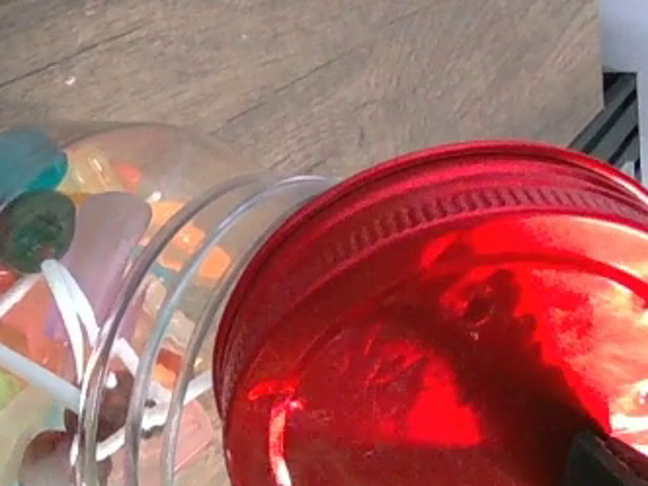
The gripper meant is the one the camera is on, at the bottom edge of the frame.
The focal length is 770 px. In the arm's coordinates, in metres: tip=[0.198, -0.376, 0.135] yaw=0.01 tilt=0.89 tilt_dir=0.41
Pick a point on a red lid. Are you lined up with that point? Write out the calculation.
Red lid: pixel (477, 301)
Going straight down, the gripper lands at: (262, 484)
Offset right in the picture: about 0.008 m
Offset up in the picture: about 0.026 m
Picture right, in the arm's axes = (cos(yaw), sin(yaw)) = (cos(0.01), sin(0.01)) = (1.000, 0.010)
Picture up, in the arm's axes = (-sin(yaw), cos(yaw)) = (-0.010, 1.000)
Move = offset right * picture right + offset up * picture up = 0.008 * (1.000, 0.010) + 0.026 * (-0.010, 1.000) = (0.008, 0.026) m
New position = tip + move = (0.198, -0.376) + (0.008, 0.026) = (0.206, -0.350) m
Length of the move = sqrt(0.008^2 + 0.026^2) = 0.027 m
Lined up (within 0.02 m)? 0.027 >= 0.02, so no
